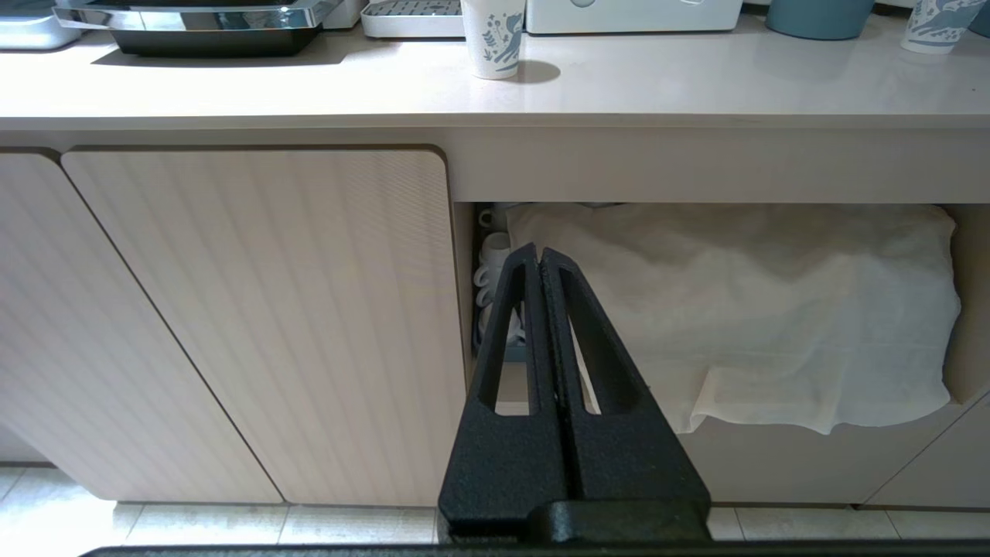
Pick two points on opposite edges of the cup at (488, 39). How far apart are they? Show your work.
True size ~ 5.7 cm
Opposite edges: (466, 39), (521, 39)
Size in the image = 521 - 466 = 55 px
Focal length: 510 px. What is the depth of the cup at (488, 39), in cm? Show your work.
Distance = focal length * true size / size in the image = 510 * 5.7 / 55 = 52.9 cm
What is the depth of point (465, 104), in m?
0.494
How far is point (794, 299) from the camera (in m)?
0.762
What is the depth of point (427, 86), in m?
0.534
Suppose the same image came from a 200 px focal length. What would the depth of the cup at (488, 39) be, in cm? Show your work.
Distance = focal length * true size / size in the image = 200 * 5.7 / 55 = 20.7 cm
